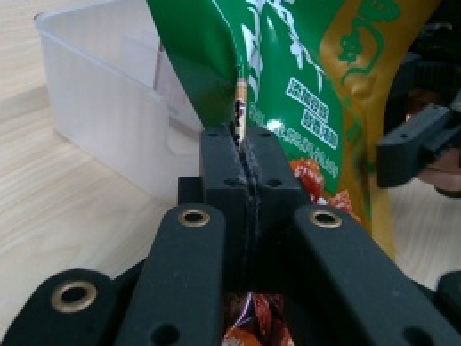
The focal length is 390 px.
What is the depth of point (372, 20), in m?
0.174
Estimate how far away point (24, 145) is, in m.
0.289
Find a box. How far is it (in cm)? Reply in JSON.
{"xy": [123, 115], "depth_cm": 24.1}
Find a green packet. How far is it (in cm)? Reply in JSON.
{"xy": [294, 0], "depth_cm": 16.1}
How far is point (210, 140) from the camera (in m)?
0.102
